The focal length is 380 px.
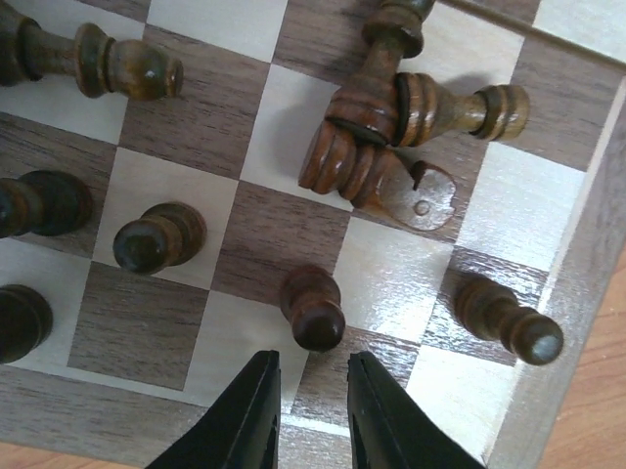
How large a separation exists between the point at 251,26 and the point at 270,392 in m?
0.084

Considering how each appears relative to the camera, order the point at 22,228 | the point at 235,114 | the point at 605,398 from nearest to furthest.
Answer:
1. the point at 22,228
2. the point at 235,114
3. the point at 605,398

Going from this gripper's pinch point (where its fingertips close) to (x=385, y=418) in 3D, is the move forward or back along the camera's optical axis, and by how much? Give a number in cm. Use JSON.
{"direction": "back", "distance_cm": 3.6}

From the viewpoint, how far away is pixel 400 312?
0.107m

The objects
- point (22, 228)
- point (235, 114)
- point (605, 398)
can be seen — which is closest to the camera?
point (22, 228)

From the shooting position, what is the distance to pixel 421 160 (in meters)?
0.092

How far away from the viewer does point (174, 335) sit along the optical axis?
0.102 m

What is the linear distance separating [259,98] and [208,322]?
60mm

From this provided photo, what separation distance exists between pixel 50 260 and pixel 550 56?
5.53 inches

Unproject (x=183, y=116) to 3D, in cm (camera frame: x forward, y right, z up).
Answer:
(9.4, -3.1, 2.9)

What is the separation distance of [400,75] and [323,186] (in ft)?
0.101

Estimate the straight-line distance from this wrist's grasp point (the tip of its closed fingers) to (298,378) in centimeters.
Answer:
1.4

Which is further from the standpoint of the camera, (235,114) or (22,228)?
(235,114)

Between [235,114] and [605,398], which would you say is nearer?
[235,114]

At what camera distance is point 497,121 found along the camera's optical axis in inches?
3.52

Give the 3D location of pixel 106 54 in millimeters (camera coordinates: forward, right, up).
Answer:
(79, -43, 38)

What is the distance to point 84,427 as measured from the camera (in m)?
0.103

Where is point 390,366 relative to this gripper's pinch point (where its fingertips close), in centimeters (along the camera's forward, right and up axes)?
(1.4, 2.2, -0.3)

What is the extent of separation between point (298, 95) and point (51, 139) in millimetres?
61

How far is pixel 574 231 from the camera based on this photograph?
109mm

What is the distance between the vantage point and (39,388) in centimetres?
10.0

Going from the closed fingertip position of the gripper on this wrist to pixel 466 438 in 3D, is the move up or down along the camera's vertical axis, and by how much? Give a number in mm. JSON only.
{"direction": "down", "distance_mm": 27}

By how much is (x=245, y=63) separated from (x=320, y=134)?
28 millimetres

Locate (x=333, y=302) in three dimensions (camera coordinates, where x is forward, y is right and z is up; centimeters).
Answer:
(8.4, 0.5, -1.5)

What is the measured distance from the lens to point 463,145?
0.102 metres

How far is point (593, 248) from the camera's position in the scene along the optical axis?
11.0 centimetres
